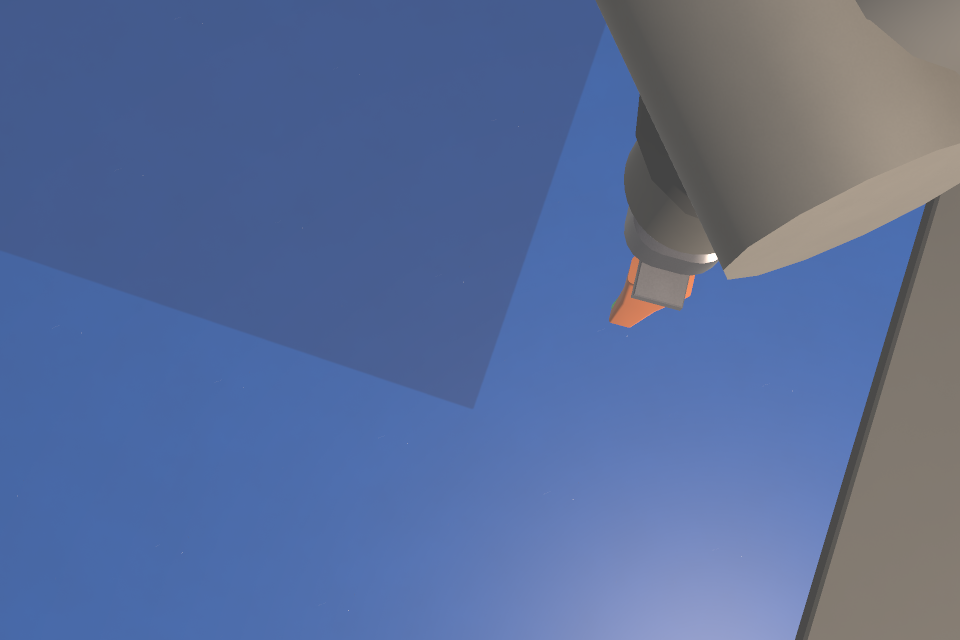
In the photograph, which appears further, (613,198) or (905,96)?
(613,198)

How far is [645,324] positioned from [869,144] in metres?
1.061

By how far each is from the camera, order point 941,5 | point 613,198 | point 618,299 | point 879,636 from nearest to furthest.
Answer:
point 941,5
point 618,299
point 879,636
point 613,198

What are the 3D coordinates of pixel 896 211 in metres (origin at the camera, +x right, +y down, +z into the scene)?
(0.145, -0.038, 0.633)

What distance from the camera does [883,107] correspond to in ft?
1.822

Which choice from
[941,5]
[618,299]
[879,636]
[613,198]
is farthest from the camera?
[613,198]

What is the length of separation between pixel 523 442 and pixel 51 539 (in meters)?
0.418

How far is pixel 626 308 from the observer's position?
82.4cm

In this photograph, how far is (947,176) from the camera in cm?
60.7

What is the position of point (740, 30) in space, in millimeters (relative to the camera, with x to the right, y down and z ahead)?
(81, -90, 567)

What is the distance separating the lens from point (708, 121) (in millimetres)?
577

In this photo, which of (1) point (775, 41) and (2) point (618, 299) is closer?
(1) point (775, 41)

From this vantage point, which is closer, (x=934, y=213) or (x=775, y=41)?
(x=775, y=41)

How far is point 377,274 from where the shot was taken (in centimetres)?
162.1

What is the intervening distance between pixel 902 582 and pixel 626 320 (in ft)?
0.743

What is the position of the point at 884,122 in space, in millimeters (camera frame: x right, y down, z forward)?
(123, -60, 554)

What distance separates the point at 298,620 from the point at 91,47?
55.6 cm

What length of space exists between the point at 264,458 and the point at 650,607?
1.177ft

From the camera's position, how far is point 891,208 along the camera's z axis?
0.622m

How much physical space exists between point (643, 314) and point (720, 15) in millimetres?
275

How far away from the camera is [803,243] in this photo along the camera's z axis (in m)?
0.614

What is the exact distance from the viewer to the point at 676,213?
0.703 m

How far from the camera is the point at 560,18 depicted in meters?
1.670
